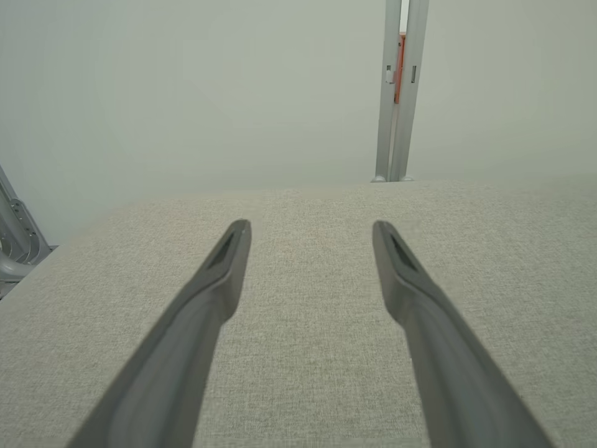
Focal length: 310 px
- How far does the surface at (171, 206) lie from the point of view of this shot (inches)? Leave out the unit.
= 17.4
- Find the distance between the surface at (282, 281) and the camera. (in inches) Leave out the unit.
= 11.2
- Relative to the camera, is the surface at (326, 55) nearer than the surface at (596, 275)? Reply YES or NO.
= NO
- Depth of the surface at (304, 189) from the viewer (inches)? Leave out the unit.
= 17.8
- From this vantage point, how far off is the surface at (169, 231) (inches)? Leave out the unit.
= 14.9
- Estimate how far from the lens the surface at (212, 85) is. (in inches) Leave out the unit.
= 26.1
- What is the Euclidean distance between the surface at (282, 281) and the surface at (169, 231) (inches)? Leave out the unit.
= 7.0
